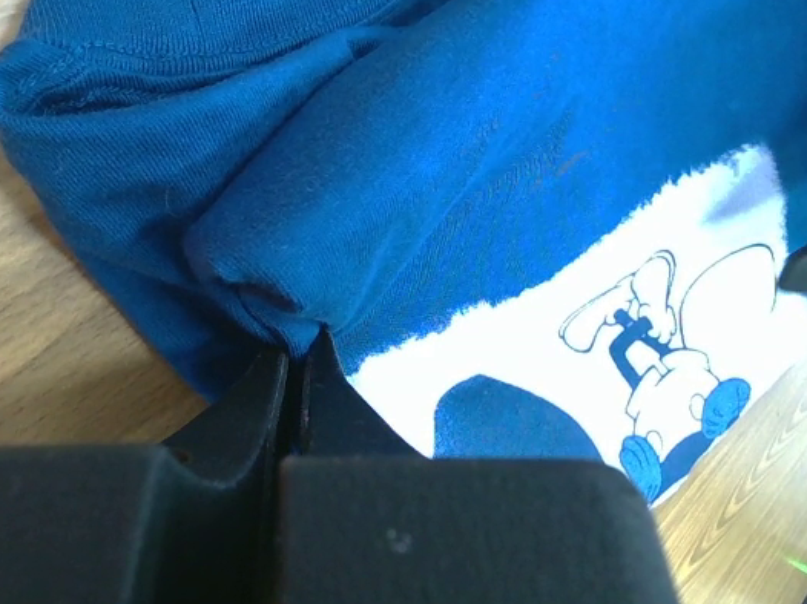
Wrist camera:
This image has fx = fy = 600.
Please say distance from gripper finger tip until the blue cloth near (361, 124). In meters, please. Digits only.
0.055
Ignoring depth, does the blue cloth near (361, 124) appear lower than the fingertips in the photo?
no
